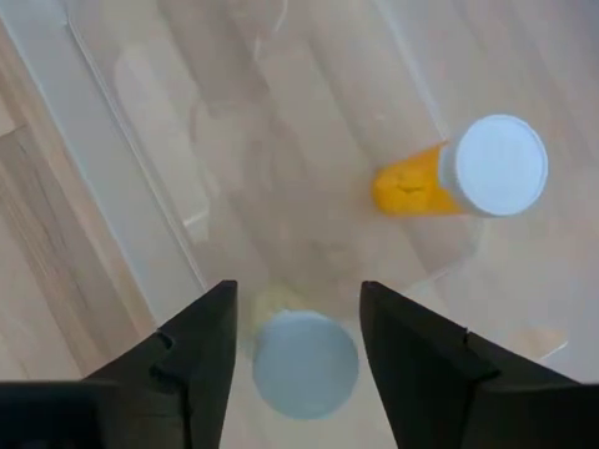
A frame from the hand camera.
Operator: lateral delta fingertips to the white-capped medicine bottle @ [303, 362]
I need it in centimetres.
Robot: Left: 0.2 centimetres.
Operator: Please tell me how far I should go up or down in the gripper's own frame to center on the white-capped medicine bottle @ [303, 362]. I need it in centimetres.
Robot: Down: 0.4 centimetres.
